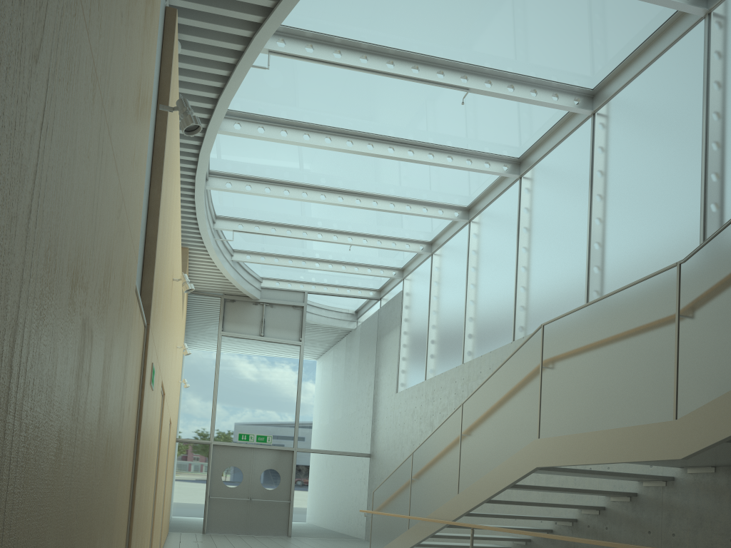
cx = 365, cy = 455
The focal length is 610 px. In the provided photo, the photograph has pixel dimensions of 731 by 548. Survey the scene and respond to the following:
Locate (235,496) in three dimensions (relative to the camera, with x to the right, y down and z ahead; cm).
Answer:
(-307, 99, 1438)

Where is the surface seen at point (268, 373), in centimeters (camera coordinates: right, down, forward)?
(-236, -199, 1470)

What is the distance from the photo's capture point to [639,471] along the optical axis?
617 centimetres

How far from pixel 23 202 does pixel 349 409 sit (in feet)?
46.9

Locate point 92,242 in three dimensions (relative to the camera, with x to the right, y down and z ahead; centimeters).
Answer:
(-72, -56, 160)

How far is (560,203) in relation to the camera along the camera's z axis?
26.2 ft

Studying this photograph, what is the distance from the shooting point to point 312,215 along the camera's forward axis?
1104 centimetres

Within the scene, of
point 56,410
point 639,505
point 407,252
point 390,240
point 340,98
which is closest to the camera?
point 56,410

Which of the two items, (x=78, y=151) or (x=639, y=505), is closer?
(x=78, y=151)

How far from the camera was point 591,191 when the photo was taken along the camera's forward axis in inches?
290

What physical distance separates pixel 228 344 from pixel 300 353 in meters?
1.74

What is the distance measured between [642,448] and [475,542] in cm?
568

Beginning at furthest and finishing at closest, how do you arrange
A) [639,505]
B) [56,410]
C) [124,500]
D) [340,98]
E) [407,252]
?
[407,252]
[340,98]
[639,505]
[124,500]
[56,410]

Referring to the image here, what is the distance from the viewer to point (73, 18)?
1.20 meters

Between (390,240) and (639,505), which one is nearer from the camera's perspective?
(639,505)

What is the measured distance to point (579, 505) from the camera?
6545 millimetres

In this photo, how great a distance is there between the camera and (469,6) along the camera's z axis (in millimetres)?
6009

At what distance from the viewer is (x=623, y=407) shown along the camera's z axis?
4.21m

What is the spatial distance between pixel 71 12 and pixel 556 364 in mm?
4420

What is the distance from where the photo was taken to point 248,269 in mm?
13902

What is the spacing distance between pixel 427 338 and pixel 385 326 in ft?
9.55

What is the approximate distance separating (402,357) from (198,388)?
4.83 m

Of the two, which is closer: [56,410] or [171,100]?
[56,410]
